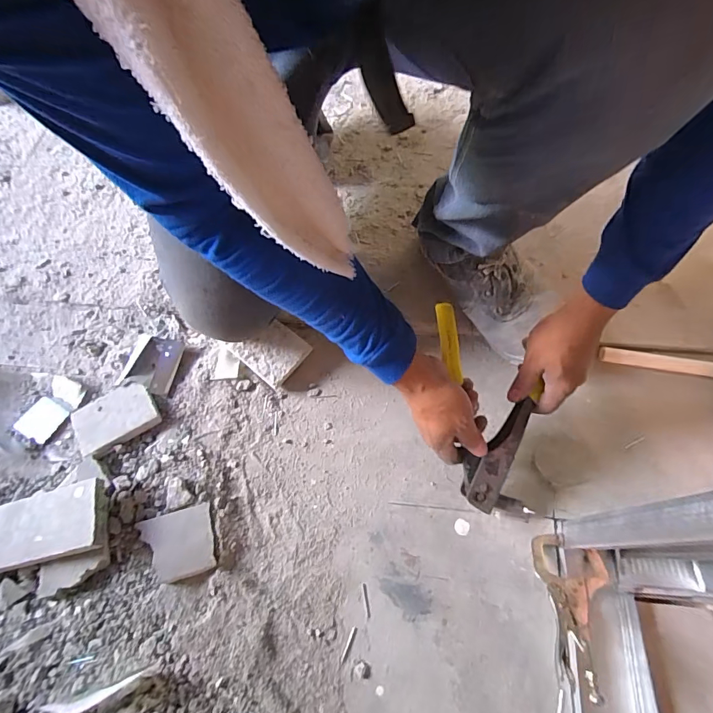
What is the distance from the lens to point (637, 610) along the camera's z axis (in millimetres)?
478

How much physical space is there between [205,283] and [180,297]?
54 millimetres

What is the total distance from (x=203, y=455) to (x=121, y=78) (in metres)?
0.448

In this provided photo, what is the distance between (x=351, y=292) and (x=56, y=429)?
0.485 meters

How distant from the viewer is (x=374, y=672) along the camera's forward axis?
0.458 meters

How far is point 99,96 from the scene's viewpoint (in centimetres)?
22.2

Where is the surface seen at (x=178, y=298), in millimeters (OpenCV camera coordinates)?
(-218, -71, 511)

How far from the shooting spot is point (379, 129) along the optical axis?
81.7 cm

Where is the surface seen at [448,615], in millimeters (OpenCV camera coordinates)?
(107, 298, 481)

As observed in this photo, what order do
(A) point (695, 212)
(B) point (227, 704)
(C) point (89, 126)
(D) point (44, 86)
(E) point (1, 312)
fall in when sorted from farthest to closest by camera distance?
(E) point (1, 312) > (B) point (227, 704) > (A) point (695, 212) > (C) point (89, 126) > (D) point (44, 86)

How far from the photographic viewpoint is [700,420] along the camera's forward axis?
1.887 feet

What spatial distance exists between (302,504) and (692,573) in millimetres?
481

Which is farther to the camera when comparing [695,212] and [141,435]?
[141,435]

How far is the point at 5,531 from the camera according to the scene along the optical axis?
0.486m

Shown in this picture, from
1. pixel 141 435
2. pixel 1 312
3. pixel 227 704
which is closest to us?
pixel 227 704

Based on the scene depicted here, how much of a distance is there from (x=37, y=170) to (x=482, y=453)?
969 mm

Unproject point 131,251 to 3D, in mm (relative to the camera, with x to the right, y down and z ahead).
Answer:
(-381, -177, 708)

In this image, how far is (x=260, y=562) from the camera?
505 mm

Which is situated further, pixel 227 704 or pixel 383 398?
pixel 383 398

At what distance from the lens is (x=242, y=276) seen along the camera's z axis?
0.364m

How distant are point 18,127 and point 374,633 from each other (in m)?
1.166

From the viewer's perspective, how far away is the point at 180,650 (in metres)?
0.454
